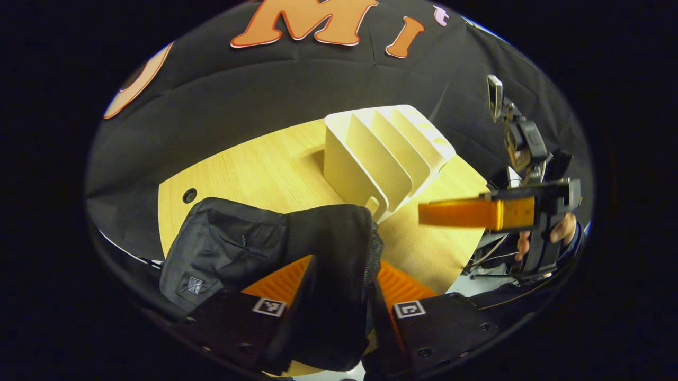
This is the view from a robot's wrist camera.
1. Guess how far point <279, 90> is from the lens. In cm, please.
40.4 centimetres
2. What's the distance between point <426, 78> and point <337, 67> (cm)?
41.1 centimetres
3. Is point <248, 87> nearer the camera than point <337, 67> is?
Yep
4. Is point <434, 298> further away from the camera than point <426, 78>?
Nope
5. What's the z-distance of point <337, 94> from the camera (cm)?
53.4 centimetres
